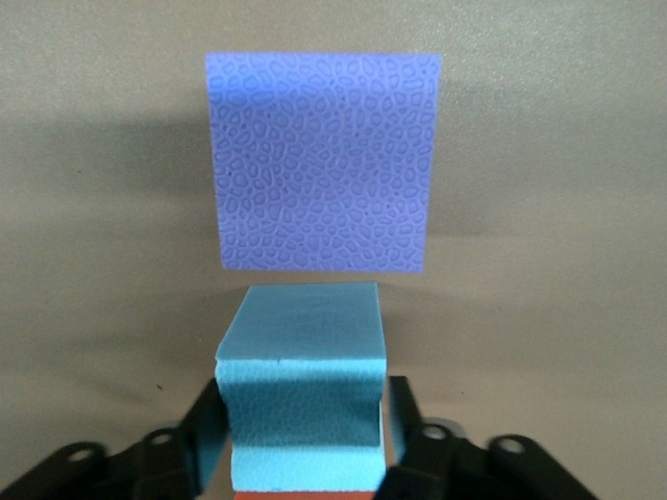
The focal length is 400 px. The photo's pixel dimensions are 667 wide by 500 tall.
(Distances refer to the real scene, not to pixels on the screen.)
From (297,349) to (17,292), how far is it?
151 mm

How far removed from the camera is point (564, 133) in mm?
160

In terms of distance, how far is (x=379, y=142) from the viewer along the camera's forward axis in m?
0.153

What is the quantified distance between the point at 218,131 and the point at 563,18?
0.134 metres

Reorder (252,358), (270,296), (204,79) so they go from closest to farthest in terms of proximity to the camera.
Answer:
(252,358), (204,79), (270,296)

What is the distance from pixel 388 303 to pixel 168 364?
116 mm

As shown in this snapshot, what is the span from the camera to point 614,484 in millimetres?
223

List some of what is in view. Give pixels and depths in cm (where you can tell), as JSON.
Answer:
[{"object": "orange block", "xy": [303, 496]}, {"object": "purple block", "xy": [322, 163], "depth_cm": 15.5}, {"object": "blue block", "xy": [303, 324], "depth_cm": 15.6}]

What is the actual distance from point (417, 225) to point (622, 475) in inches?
7.49

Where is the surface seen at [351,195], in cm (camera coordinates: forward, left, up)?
(16.0, -0.6, 2.2)

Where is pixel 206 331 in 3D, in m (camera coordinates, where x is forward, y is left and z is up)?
(0.197, 0.063, -0.039)

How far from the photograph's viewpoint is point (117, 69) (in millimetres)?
158

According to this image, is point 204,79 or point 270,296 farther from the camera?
point 270,296

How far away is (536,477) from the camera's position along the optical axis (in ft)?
0.307

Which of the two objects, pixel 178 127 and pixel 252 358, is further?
pixel 178 127

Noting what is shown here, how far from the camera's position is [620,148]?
0.162m

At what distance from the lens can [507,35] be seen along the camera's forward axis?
0.149 m

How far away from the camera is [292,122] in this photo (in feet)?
0.489
